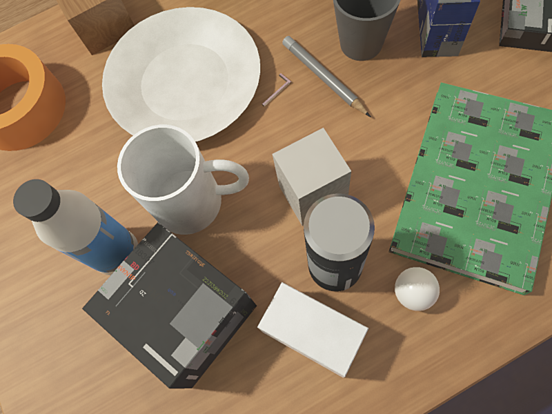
Operator: Of the block located at (310, 172) and the surface at (134, 42), which is a longer way from the camera?
Robot: the surface at (134, 42)
Operator: Give me the depth of the marker located at (323, 74). (Unit: m)
Robot: 0.564 meters
Operator: The book located at (479, 190) — depth in m?
Robot: 0.494 meters
Operator: Check whether the distance from the camera to the bottle located at (74, 225) exceeds 0.2 meters.
Robot: yes
